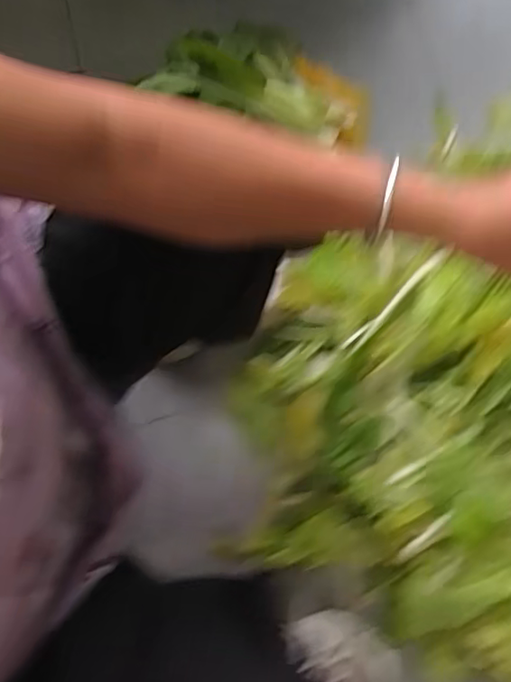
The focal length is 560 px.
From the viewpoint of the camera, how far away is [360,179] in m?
0.318

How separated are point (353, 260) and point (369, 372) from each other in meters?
0.164

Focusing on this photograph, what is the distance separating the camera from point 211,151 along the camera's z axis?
31.8 centimetres

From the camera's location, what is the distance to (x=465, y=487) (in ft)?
2.344

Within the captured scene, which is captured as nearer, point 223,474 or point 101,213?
point 101,213

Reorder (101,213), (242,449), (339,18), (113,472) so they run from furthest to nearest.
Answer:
1. (339,18)
2. (242,449)
3. (113,472)
4. (101,213)

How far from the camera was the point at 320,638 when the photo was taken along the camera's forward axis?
2.373 ft

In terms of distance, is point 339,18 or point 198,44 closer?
point 198,44

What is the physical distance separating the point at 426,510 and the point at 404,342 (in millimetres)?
205

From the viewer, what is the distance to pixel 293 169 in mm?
319

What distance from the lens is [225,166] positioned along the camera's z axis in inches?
12.62

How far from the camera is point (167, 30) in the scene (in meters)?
0.969

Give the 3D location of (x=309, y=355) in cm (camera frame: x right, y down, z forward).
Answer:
(7.7, 1.6, 79.8)

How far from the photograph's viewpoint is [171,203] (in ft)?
1.090

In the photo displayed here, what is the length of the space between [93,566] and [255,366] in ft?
1.352

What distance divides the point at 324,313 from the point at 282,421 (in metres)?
0.157

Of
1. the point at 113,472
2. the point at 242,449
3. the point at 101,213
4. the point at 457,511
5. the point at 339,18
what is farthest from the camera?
the point at 339,18

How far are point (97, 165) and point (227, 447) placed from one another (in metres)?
0.531

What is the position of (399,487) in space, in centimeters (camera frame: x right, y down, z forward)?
(18.1, 17.7, 73.1)

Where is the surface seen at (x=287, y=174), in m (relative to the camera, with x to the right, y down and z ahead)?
(0.019, -0.100, 0.321)

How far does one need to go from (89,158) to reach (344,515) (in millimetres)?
569

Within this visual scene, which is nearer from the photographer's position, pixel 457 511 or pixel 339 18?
pixel 457 511

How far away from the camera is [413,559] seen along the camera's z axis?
739 mm
